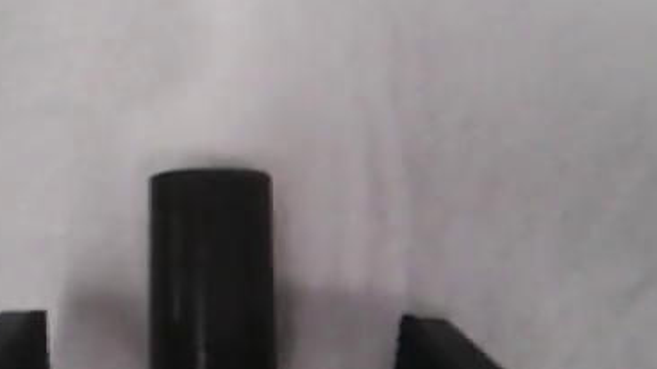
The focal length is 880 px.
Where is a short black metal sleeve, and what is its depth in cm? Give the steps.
Pixel: (213, 284)
Edge pixels: (150, 296), (274, 296)
Apparent size = 274 − 150 = 124 px
Physical size ≈ 1.7 cm
Distance = focal length × physical size ÷ apparent size = 880 × 1.7 ÷ 124 = 12.1 cm
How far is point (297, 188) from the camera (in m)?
0.126
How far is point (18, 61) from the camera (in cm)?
13.5
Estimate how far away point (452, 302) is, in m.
0.121
